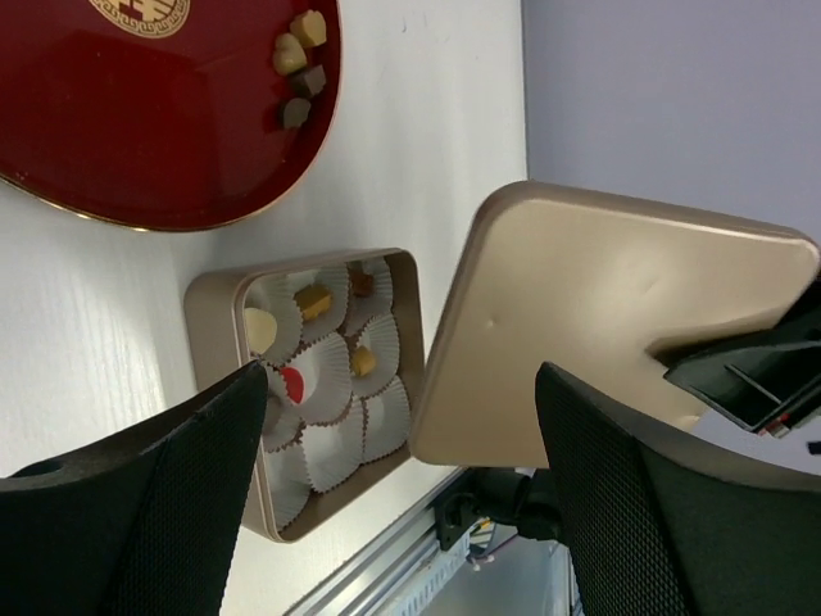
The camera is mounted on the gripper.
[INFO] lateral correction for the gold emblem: 15 cm to the left
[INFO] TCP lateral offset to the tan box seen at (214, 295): 12 cm to the left
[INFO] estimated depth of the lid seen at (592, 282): 24 cm
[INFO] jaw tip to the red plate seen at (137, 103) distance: 26 cm
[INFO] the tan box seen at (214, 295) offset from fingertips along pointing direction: 12 cm
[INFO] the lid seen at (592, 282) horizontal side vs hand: right
